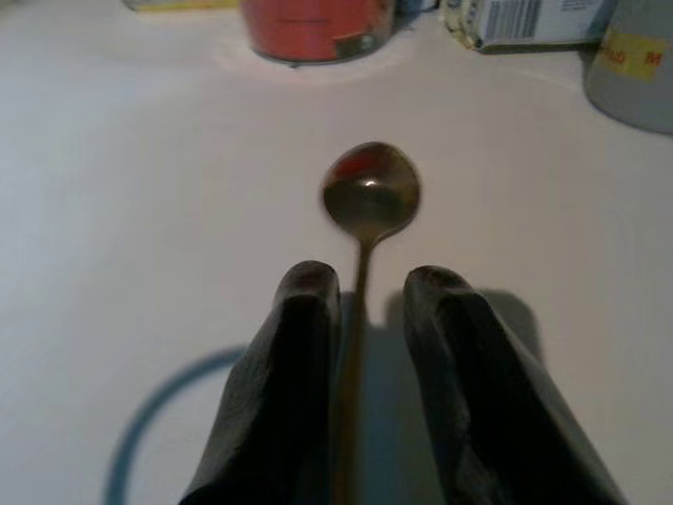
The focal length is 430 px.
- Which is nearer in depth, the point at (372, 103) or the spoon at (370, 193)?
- the spoon at (370, 193)
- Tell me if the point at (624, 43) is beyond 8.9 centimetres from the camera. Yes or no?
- yes
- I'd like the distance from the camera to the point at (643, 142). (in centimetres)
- approx. 20.2 centimetres
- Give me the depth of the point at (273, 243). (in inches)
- approx. 6.6 inches
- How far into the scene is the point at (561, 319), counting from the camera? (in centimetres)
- approx. 13.7 centimetres
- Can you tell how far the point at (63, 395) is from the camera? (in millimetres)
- approx. 129 millimetres
